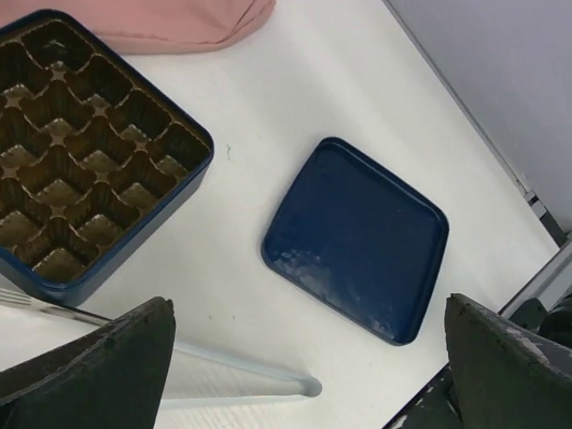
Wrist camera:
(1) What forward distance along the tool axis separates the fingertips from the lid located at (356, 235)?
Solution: 25 centimetres from the fingertips.
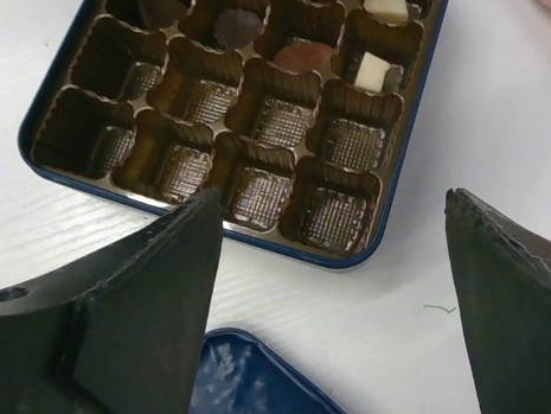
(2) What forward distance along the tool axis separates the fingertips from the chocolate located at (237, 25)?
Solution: 16 centimetres from the fingertips.
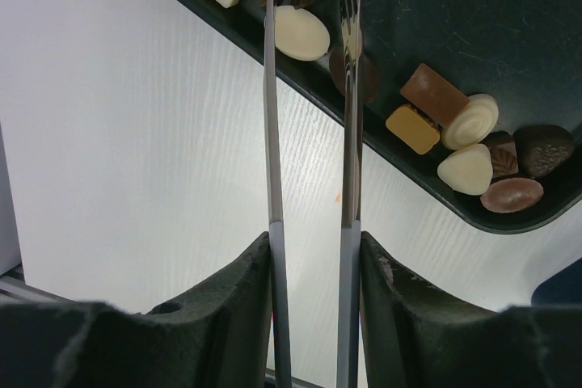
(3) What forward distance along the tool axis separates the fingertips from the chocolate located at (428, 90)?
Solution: 9 centimetres from the fingertips.
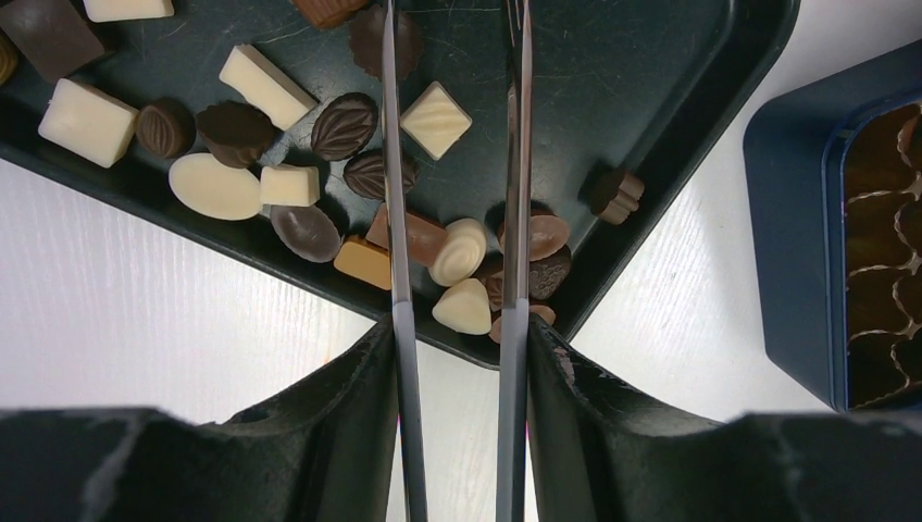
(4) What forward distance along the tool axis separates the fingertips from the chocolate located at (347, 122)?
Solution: 10 centimetres from the fingertips.
